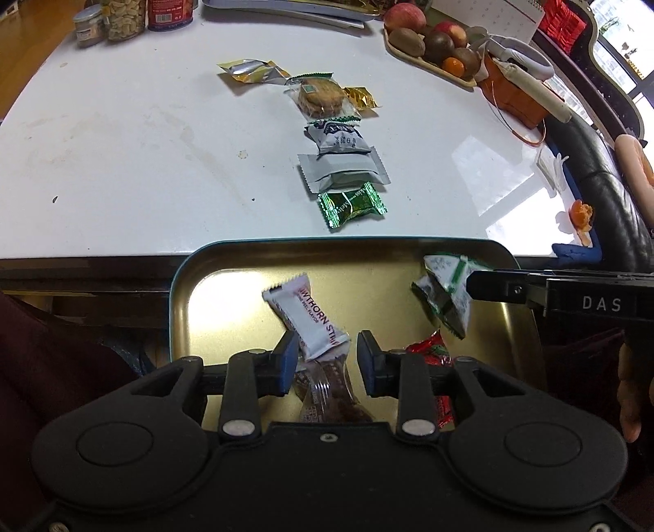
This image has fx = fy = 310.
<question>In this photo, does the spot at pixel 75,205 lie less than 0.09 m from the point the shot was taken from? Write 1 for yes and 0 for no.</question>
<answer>0</answer>
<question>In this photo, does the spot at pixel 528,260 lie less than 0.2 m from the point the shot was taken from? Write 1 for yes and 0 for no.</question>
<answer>0</answer>
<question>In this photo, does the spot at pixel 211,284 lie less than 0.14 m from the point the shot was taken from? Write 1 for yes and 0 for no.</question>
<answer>0</answer>
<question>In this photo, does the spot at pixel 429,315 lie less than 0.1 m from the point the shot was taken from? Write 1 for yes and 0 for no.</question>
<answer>0</answer>
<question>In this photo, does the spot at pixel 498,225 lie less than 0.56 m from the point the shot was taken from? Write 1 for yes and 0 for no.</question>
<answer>1</answer>
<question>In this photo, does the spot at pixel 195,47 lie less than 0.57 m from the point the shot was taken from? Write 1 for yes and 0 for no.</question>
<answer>1</answer>
